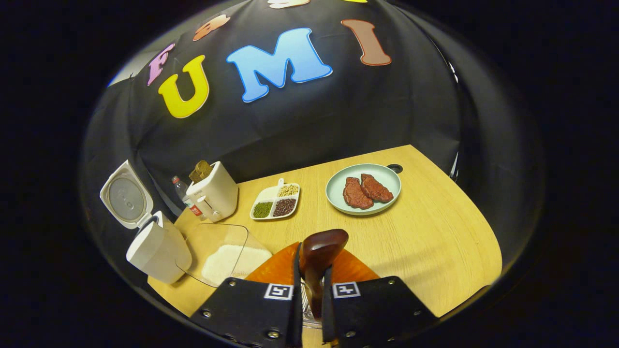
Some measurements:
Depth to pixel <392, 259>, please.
Around 22.4 cm.
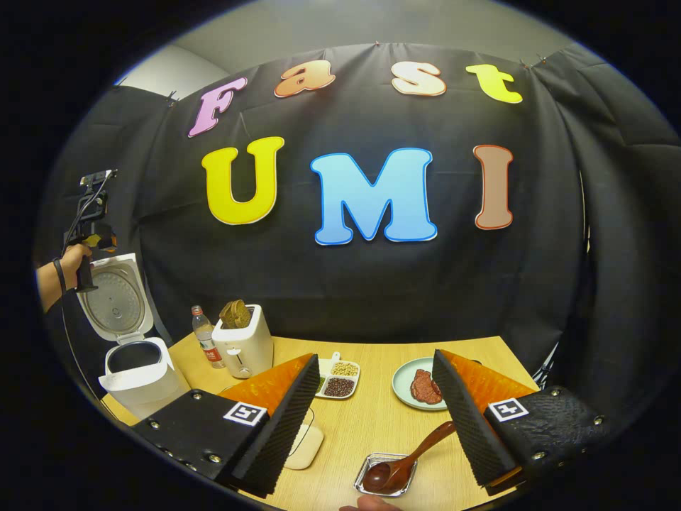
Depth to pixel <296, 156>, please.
Around 64.6 cm.
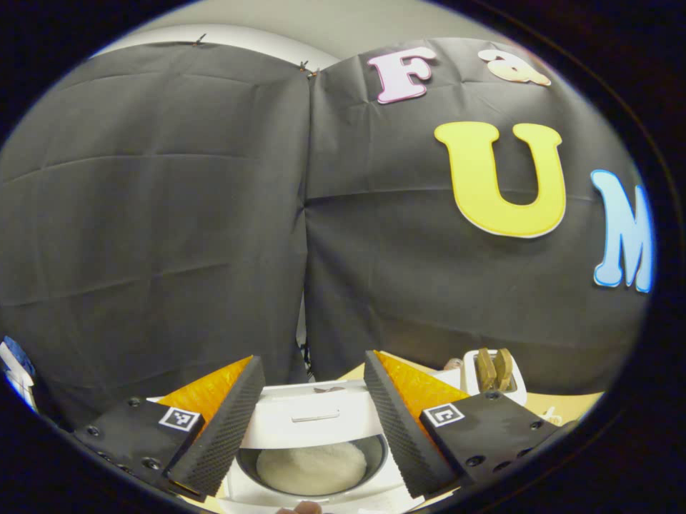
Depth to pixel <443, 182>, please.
Around 48.0 cm.
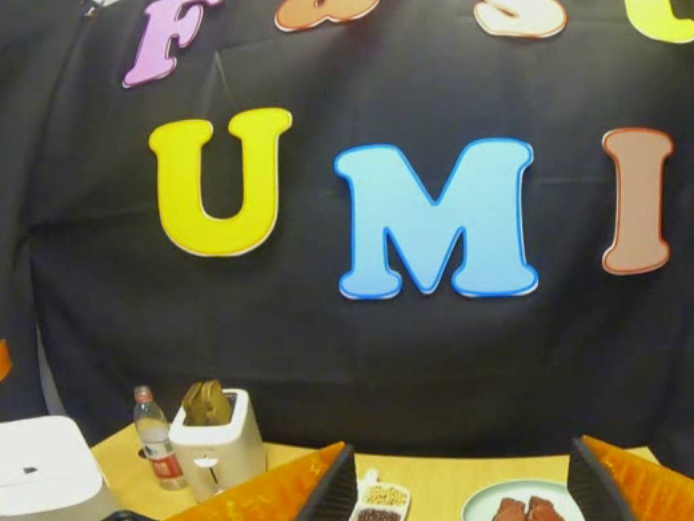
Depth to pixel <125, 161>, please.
Around 83.9 cm.
